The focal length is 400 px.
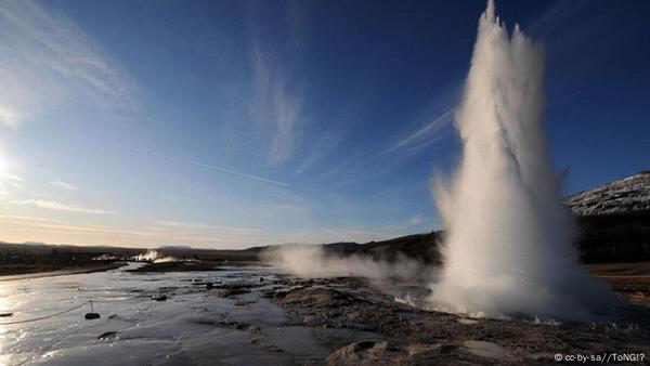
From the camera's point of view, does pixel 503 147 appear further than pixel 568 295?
Yes

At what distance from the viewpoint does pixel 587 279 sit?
1917 centimetres

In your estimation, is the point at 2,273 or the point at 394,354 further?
the point at 2,273

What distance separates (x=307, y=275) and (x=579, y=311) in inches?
1402

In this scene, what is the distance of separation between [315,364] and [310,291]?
13893 mm

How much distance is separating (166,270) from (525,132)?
5231 centimetres

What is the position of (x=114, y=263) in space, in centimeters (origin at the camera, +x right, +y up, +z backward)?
(-4017, -1539, -7562)

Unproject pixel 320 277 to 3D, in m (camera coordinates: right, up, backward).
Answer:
(-0.54, -10.49, -43.91)

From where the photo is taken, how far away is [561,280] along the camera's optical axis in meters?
18.1

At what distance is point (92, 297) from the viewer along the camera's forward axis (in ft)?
86.0

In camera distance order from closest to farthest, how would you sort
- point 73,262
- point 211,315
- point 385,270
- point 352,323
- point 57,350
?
point 57,350 < point 352,323 < point 211,315 < point 385,270 < point 73,262

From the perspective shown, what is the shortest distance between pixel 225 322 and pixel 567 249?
16814mm

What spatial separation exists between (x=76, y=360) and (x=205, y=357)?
3537mm

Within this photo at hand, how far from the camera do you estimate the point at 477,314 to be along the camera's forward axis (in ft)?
53.2

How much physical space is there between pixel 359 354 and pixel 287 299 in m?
13.3

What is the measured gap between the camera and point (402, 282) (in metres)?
37.4

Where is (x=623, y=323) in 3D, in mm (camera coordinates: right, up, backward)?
(11133, -5233, -14797)

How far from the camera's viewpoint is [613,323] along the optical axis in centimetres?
1463

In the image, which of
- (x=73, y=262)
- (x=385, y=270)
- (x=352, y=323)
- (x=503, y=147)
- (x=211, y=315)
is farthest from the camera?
(x=73, y=262)

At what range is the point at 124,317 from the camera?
17.9 m

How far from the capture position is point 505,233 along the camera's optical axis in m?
19.6

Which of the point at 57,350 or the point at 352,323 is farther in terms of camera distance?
the point at 352,323

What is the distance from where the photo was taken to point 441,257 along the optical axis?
71688 mm
